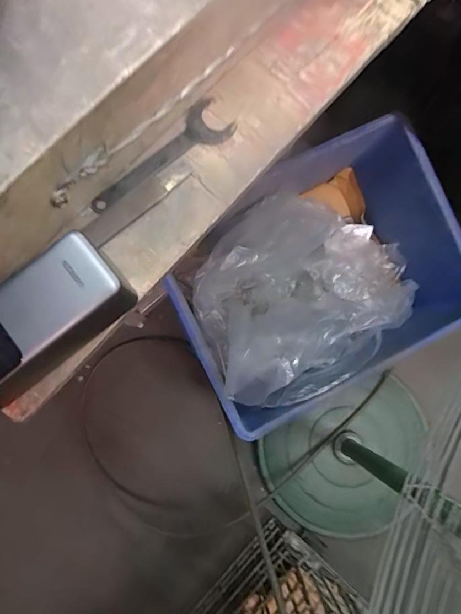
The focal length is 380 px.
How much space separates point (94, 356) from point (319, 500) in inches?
26.09

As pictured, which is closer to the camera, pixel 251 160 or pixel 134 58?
pixel 134 58

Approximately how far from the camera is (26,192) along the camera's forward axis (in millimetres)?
239

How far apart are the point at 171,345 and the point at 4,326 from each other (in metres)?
0.770

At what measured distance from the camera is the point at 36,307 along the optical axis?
0.240 meters

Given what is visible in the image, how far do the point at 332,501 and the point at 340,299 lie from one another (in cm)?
48.1

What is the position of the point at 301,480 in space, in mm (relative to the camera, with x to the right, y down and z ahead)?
(171, 415, 914)

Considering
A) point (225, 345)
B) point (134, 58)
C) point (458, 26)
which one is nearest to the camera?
point (134, 58)

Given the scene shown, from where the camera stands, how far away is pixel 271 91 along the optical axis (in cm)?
31.9

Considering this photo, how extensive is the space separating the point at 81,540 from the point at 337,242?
939mm

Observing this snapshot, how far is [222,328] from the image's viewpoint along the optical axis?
2.478ft

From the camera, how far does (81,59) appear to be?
0.239 metres

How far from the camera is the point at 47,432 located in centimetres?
104.4

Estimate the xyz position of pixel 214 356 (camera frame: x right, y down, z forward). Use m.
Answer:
(-0.028, 0.090, 0.687)

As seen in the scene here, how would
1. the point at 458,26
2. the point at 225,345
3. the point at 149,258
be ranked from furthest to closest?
the point at 458,26, the point at 225,345, the point at 149,258

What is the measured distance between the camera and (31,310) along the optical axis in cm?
23.9

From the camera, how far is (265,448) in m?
0.901

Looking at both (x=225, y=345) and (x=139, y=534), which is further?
(x=139, y=534)

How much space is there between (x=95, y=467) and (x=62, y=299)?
947mm

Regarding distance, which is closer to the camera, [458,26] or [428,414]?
[428,414]

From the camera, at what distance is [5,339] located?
236mm

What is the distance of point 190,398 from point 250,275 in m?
0.395

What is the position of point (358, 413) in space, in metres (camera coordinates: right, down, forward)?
(0.312, 0.259, 0.930)
